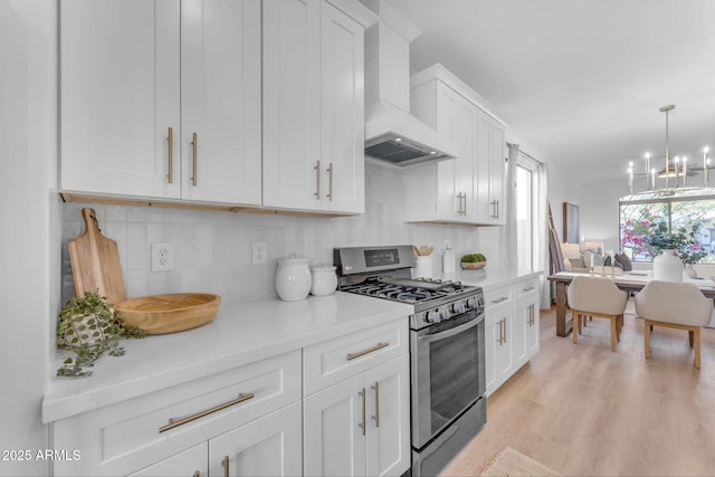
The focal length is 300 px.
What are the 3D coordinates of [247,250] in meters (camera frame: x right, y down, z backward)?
(-0.56, 0.06, -1.54)

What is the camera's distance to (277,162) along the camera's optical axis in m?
1.34

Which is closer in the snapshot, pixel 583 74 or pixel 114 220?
pixel 114 220

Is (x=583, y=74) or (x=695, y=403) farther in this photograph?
(x=583, y=74)

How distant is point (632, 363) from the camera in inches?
116

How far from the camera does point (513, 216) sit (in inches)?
153

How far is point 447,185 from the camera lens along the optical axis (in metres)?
2.36

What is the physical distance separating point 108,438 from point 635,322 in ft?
19.3

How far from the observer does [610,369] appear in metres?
2.81

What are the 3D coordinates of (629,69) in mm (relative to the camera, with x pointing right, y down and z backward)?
(2343, -1453, -2600)

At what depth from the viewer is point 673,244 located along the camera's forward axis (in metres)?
3.84

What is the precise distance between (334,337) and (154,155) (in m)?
0.89

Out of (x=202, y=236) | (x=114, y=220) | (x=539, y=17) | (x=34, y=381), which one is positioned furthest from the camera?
(x=539, y=17)

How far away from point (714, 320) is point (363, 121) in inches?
225

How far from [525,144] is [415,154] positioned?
3330 millimetres

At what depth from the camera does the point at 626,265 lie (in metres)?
5.85

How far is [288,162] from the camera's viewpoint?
4.52 ft

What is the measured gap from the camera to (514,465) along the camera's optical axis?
5.27 ft

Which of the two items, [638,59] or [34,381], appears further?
[638,59]

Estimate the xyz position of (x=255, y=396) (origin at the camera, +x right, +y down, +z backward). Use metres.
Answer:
(-0.32, 0.49, -0.93)

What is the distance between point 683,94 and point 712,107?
71 cm

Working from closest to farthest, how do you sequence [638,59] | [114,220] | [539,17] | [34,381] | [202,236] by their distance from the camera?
[34,381]
[114,220]
[202,236]
[539,17]
[638,59]

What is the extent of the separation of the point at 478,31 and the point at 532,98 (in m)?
1.42
